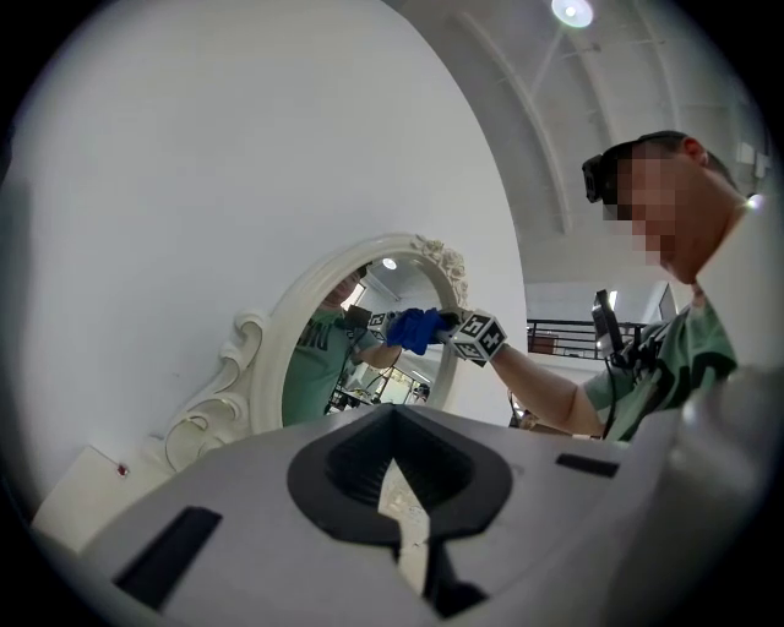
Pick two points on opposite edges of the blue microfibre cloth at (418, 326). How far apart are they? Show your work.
Real span ≈ 12.5 cm
Edges: (401, 345), (435, 308)
Apparent span = √((435 − 401)² + (345 − 308)²) = 50 px
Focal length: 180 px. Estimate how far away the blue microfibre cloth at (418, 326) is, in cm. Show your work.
Depth = focal length × real span / apparent span = 180 × 12.5 / 50 = 45.0 cm
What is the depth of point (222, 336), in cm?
22.4
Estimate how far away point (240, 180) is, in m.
0.218
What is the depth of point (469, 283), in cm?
66.5
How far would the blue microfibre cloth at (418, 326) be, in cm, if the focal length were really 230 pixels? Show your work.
Depth = focal length × real span / apparent span = 230 × 12.5 / 50 = 57.5 cm
